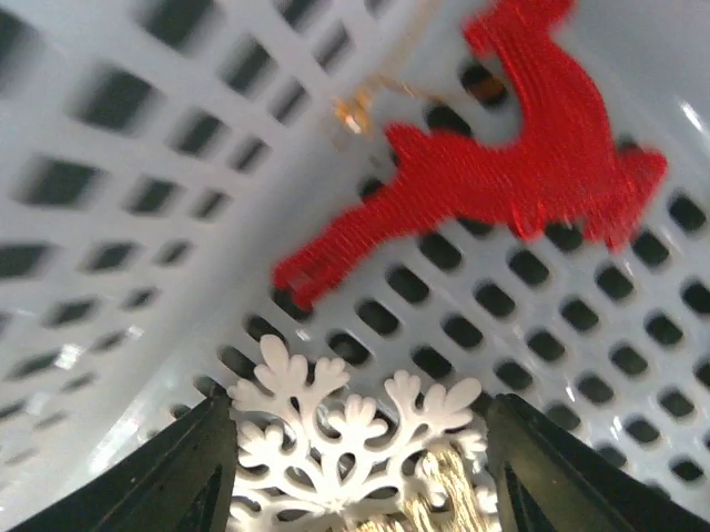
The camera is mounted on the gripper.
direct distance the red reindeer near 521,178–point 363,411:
0.058 m
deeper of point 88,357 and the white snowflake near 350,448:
the white snowflake near 350,448
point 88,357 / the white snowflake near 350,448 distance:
0.056 m
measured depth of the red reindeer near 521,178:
0.080 m
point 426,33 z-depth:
0.077 m
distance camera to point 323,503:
0.099 m
